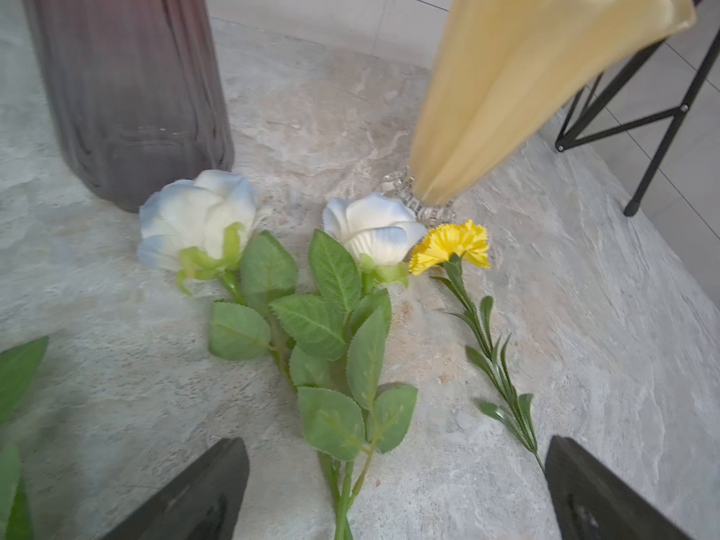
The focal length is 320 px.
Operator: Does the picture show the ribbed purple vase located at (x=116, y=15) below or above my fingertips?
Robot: Above.
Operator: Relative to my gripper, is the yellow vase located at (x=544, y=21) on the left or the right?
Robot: right
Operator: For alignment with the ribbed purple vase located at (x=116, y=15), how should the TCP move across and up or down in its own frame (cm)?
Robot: left: 13.3 / up: 11.6
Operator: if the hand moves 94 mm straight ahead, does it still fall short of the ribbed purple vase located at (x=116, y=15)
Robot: Yes.
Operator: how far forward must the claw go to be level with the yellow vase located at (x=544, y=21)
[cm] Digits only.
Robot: 13.7
